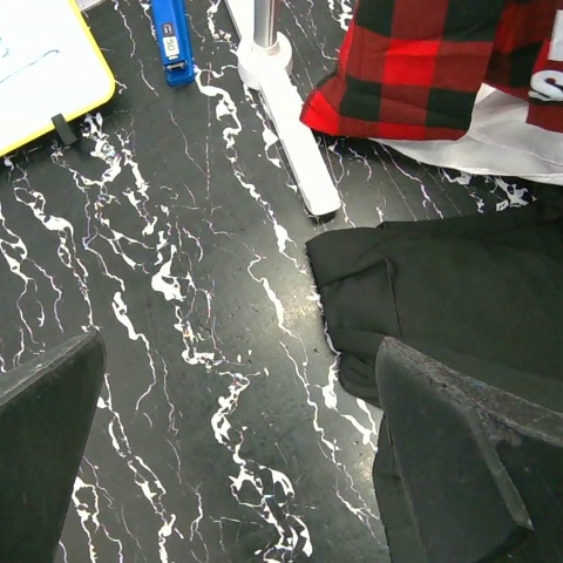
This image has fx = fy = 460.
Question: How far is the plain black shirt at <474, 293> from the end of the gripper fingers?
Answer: ~31 centimeters

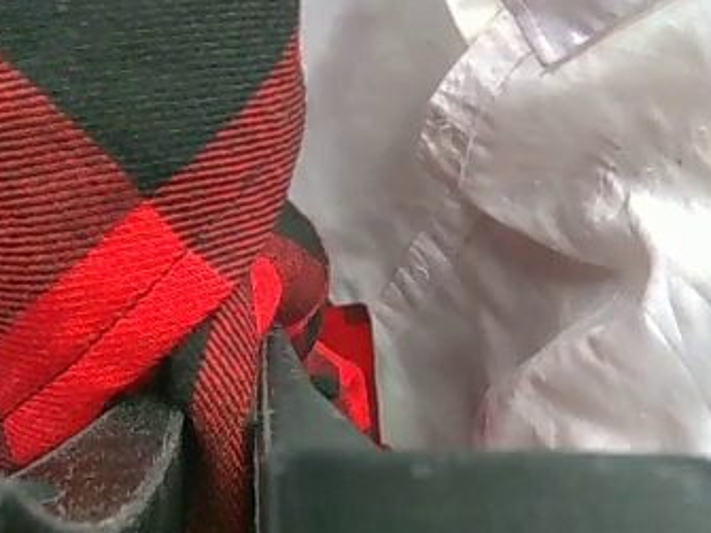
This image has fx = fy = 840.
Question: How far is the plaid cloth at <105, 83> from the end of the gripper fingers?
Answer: ~7 centimeters

